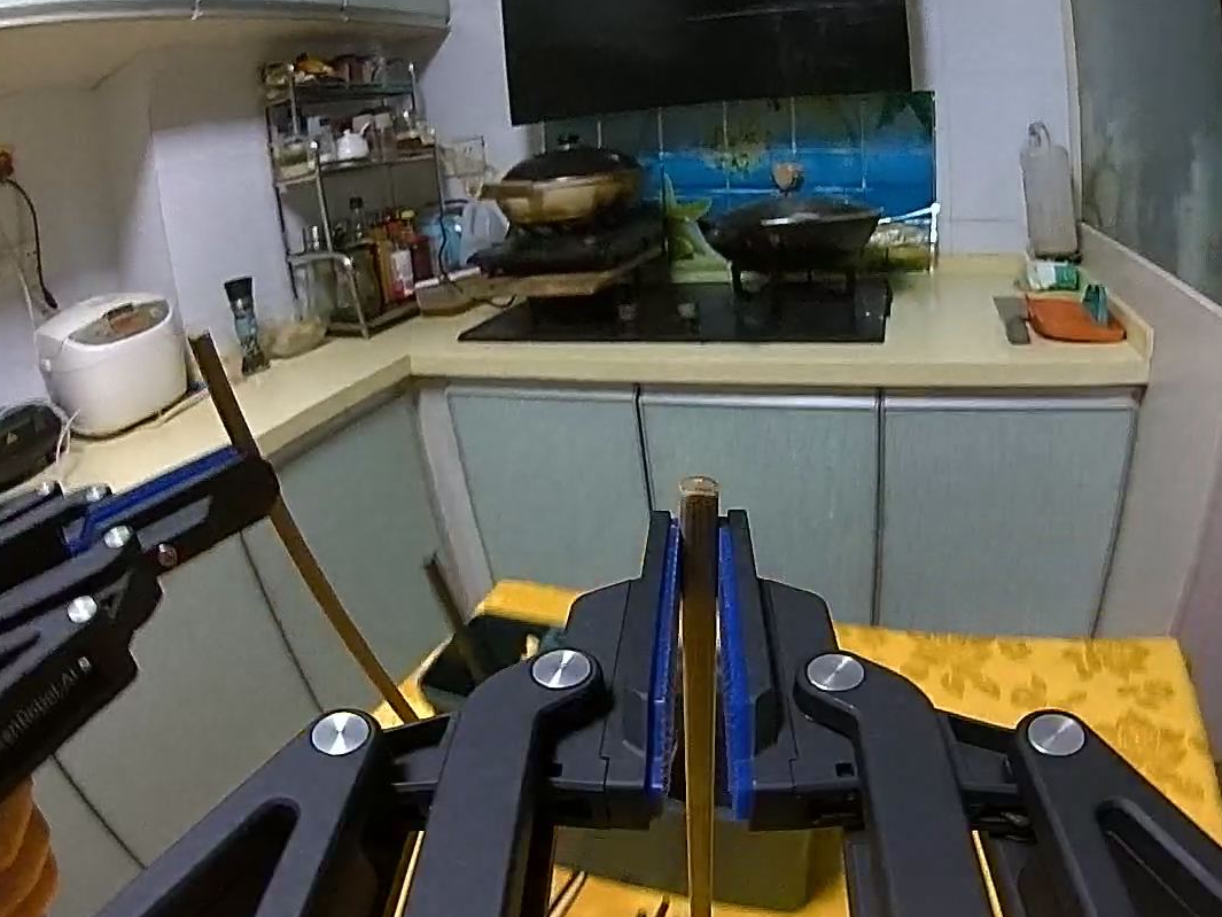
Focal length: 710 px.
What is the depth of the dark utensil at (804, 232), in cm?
118.5
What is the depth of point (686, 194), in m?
1.527
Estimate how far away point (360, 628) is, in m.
1.051
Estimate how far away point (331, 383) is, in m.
1.051
